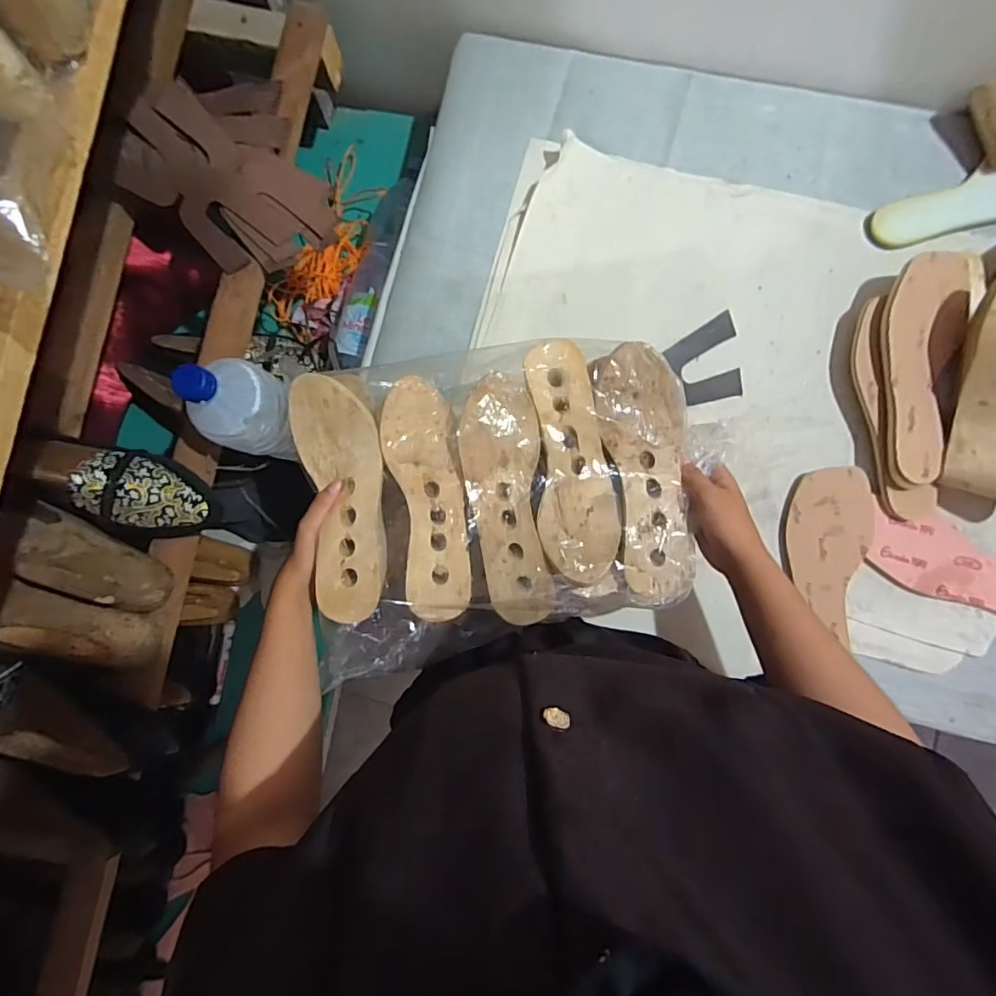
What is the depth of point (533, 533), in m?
0.455
